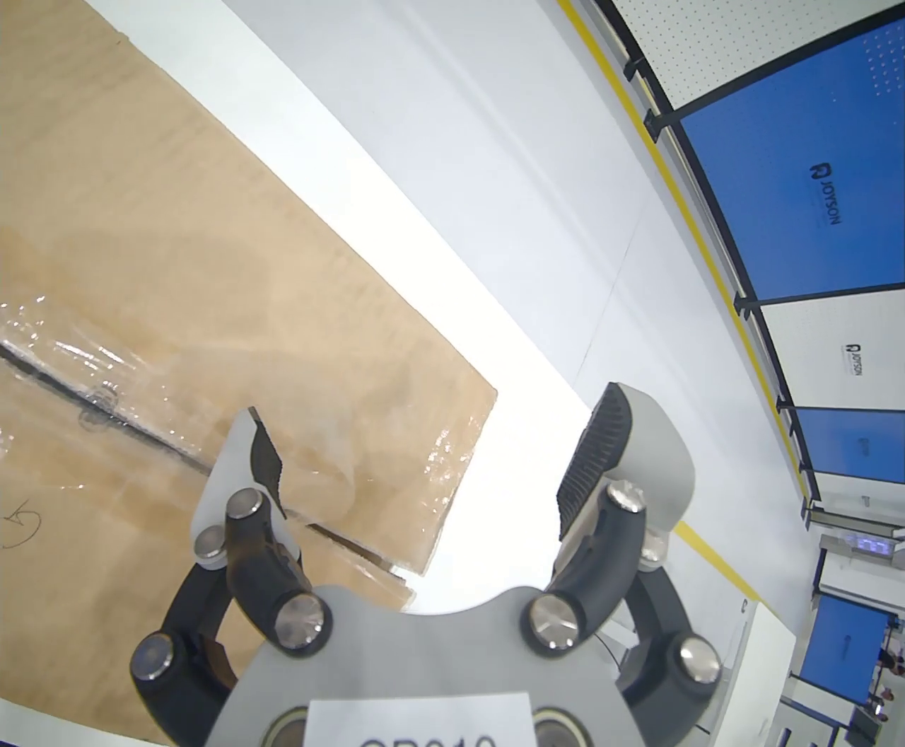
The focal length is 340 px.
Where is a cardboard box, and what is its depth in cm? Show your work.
Position in the image: (167, 279)
Opposite edges: (104, 405), (295, 196)
Size in pixels = √((295 − 104)² + (405 − 196)²) = 283 px
Physical size ≈ 11.8 cm
Distance = focal length × physical size / size in pixels = 340 × 11.8 / 283 = 14.2 cm
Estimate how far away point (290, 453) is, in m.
0.161
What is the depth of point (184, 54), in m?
0.263
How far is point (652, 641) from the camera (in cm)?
6.7
